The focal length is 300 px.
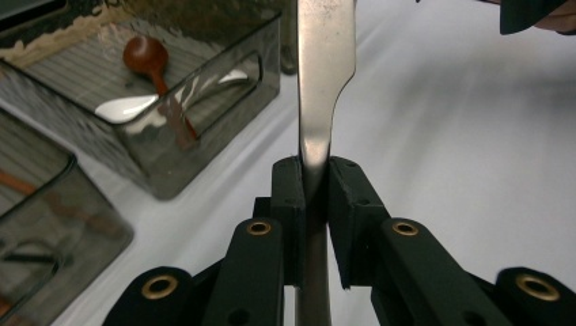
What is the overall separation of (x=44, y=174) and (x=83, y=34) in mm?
206

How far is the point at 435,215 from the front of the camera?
0.204 meters

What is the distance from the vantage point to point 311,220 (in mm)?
93

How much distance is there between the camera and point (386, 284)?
0.065 meters

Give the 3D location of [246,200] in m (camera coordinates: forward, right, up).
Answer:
(0.209, -0.029, -0.026)

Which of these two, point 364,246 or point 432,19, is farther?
point 432,19

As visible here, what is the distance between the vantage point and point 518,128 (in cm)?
25.9

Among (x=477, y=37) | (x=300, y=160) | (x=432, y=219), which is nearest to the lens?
(x=300, y=160)

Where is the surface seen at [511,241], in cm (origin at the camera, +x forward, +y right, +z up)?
(19.4, 14.8, -5.2)

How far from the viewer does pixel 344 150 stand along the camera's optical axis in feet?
0.784

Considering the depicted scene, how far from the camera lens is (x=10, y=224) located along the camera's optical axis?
116 mm

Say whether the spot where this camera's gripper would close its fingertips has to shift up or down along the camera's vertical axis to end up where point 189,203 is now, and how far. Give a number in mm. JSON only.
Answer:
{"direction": "down", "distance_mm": 20}

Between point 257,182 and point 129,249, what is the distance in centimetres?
9.3

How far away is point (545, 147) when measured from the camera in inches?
9.68

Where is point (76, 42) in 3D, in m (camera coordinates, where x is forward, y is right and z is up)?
(0.330, -0.239, 0.136)

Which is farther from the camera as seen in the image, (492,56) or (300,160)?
(492,56)

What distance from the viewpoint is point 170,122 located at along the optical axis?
0.559 ft

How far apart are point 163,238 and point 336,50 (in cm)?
16.0

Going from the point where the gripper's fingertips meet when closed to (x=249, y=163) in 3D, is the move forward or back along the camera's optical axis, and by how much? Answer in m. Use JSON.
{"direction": "forward", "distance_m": 0.115}

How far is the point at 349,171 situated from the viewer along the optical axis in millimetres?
90

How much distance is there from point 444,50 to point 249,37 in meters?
0.248

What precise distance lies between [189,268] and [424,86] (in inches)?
10.49

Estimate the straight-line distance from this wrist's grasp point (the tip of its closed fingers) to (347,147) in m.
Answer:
0.135

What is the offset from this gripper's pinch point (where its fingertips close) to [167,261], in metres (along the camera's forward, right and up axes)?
(0.068, -0.084, -0.053)

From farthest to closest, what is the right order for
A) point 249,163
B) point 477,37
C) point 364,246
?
1. point 477,37
2. point 249,163
3. point 364,246

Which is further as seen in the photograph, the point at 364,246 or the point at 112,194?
the point at 112,194

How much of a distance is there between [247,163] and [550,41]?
1.294 feet
